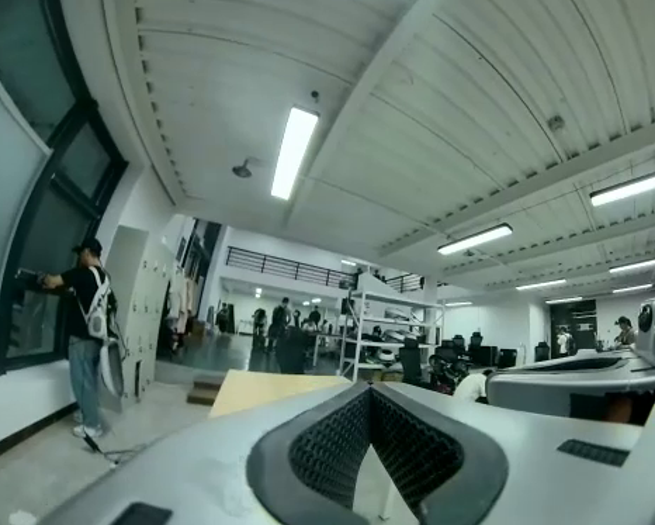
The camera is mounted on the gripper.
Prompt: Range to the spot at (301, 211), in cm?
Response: ~324.9cm

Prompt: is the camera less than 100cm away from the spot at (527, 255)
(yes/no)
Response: no

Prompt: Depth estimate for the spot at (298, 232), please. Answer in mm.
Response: ~3667mm

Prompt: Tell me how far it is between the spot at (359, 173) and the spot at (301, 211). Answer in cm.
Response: ~126.0cm

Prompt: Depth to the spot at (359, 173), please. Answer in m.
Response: ~2.239m

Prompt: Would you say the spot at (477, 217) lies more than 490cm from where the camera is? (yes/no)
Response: no

